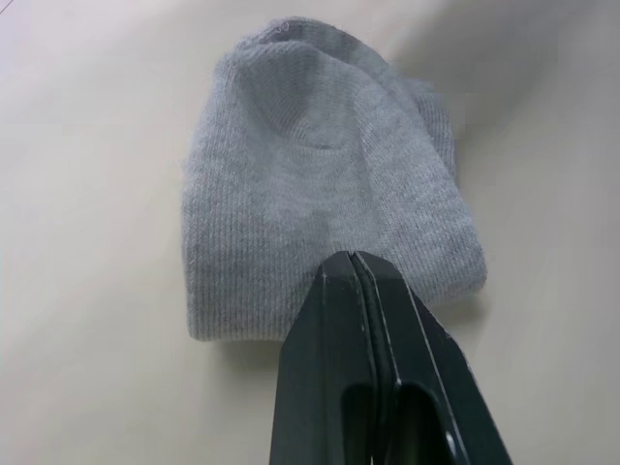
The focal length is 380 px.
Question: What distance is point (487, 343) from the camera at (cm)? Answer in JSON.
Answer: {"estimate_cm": 9.5}

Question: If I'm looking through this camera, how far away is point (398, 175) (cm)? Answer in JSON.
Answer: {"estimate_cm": 10.9}

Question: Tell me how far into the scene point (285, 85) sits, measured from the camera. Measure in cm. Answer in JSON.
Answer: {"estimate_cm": 12.3}

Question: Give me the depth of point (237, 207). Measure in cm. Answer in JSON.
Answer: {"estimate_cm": 9.0}

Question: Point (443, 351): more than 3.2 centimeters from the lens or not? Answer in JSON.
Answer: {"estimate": true}

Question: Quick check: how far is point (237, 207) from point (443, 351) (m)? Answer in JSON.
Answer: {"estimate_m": 0.054}

